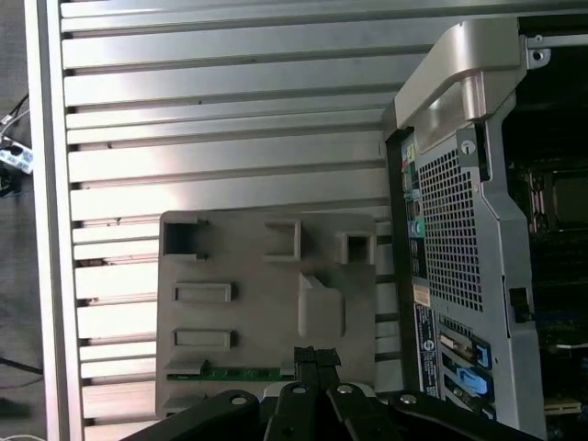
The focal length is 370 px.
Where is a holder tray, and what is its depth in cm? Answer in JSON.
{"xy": [265, 303], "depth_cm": 36.1}
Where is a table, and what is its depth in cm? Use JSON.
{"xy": [230, 101], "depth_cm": 37.7}
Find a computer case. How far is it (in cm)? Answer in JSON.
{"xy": [459, 231], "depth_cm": 25.4}
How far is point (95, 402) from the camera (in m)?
0.362
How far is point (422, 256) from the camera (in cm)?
32.8
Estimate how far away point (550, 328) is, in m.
0.319
